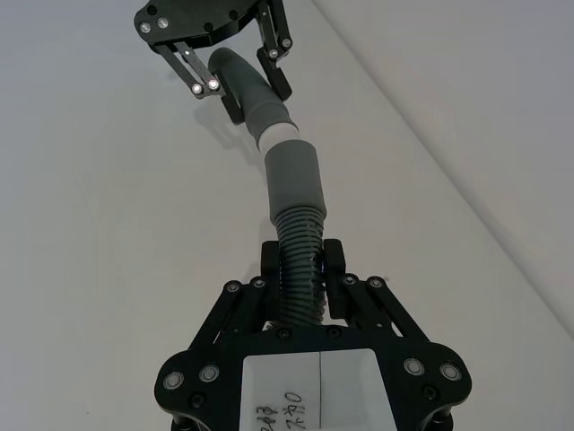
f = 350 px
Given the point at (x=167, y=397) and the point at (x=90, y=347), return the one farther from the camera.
The point at (x=90, y=347).
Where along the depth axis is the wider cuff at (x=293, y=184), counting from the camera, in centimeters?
17.7 centimeters.
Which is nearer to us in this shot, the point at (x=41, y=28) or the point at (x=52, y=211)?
The point at (x=52, y=211).
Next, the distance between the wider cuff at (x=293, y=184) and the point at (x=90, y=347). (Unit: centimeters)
17.2 centimeters.
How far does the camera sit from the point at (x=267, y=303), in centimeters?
14.8 centimeters.
